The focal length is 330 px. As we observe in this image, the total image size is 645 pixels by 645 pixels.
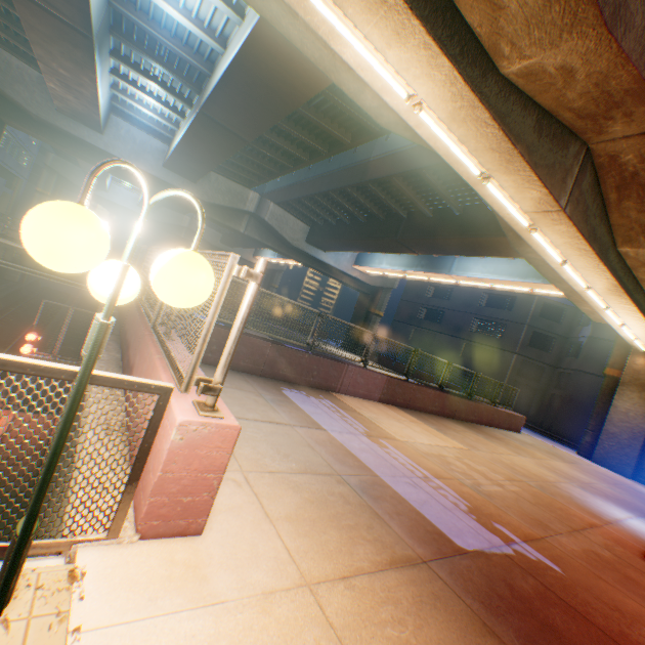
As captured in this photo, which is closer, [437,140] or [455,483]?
[455,483]

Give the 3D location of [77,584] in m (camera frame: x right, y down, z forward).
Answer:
(-1.43, 1.52, 1.92)

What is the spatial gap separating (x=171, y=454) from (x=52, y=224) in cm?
176

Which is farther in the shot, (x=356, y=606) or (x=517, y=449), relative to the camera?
(x=517, y=449)

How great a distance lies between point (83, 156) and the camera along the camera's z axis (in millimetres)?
19602

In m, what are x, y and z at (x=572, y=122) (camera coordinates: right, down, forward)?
(5.03, -4.02, 6.55)

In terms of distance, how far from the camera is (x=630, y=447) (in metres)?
15.8

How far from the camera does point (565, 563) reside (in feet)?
14.6

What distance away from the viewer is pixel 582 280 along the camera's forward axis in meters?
10.7

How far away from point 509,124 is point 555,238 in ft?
14.1

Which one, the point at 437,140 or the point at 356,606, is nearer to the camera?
the point at 356,606

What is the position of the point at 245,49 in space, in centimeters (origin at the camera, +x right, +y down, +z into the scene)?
(-194, -686, 819)

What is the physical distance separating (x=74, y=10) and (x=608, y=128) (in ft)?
45.4

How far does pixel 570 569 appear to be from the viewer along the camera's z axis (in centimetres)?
434

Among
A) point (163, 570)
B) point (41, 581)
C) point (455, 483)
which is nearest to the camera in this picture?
point (41, 581)

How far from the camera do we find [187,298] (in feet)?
4.89

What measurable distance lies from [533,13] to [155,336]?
260 inches

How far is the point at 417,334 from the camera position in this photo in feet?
138

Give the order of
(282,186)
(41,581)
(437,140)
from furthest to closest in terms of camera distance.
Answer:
(282,186) > (437,140) > (41,581)

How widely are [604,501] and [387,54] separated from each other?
12.0m

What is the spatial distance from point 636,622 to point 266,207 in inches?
1001

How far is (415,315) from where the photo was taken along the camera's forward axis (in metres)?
42.8

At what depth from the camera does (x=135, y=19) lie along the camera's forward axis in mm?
10417
